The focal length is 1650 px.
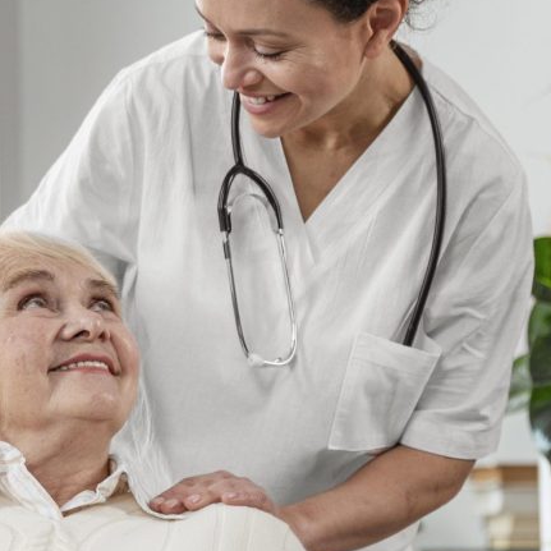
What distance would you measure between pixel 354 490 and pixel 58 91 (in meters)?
1.88

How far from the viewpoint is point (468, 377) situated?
190 centimetres

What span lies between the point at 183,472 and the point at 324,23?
1.79 ft

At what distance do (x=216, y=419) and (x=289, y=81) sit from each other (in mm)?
417

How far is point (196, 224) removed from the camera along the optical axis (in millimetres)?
1918

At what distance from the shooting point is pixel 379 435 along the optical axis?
6.14 ft

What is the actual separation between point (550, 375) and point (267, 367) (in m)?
0.89

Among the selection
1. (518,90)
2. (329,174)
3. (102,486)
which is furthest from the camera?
(518,90)

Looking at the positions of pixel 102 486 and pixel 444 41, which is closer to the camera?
pixel 102 486

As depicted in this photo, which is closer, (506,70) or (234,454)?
(234,454)

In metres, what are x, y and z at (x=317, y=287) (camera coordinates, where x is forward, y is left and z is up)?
(1.89, -0.05, -0.01)

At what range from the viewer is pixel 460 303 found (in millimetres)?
1889

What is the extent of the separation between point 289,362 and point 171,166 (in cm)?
27

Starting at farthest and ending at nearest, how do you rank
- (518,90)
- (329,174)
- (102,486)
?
(518,90)
(329,174)
(102,486)

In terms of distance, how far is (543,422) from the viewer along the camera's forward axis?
8.61ft

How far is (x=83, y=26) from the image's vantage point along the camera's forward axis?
11.4ft

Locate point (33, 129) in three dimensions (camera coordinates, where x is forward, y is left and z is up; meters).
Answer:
(3.47, 0.51, 0.30)

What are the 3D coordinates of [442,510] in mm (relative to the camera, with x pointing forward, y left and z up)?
(3205, -327, -458)

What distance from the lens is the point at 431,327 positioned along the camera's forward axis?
1.91 meters

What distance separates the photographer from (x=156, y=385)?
1.89 meters

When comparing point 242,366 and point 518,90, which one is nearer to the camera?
point 242,366

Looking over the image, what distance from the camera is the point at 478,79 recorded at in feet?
11.0

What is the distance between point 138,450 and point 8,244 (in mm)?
374
